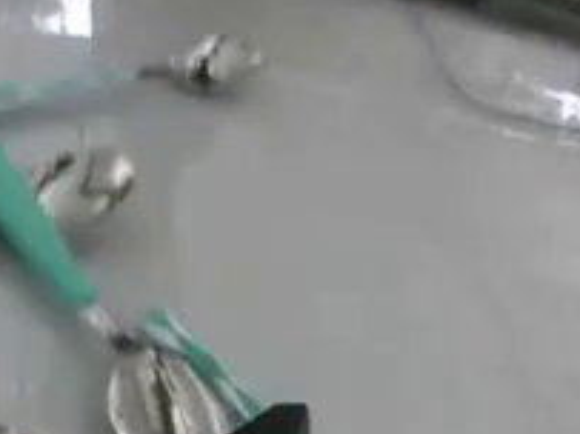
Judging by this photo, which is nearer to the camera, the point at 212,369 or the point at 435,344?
the point at 212,369

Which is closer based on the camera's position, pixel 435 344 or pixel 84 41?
pixel 435 344

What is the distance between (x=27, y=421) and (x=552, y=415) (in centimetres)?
20.5

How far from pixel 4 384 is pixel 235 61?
0.235 metres

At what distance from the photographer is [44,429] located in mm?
288

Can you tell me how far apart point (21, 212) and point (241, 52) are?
0.184 m

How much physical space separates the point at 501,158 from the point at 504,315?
14.4 centimetres

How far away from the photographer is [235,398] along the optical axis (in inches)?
12.43

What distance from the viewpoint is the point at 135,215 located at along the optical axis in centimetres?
38.2

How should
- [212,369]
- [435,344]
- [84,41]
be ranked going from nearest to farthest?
[212,369]
[435,344]
[84,41]

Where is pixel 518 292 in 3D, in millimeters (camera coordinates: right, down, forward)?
(109, 36, 429)

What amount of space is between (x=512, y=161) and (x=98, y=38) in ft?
0.772

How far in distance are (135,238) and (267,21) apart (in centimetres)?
23.3

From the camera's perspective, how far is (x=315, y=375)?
34.4 cm

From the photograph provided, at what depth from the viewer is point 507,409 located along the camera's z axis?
1.186 ft

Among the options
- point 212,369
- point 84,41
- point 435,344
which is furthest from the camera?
point 84,41

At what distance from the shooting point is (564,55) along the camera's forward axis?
688 millimetres

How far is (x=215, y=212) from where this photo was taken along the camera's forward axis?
0.400 metres

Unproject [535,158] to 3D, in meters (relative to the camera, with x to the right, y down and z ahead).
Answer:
(0.148, -0.035, 0.543)

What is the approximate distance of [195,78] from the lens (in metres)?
0.471

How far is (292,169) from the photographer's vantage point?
1.463ft

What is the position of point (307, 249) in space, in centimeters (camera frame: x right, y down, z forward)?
(0.9, 1.5, 40.1)
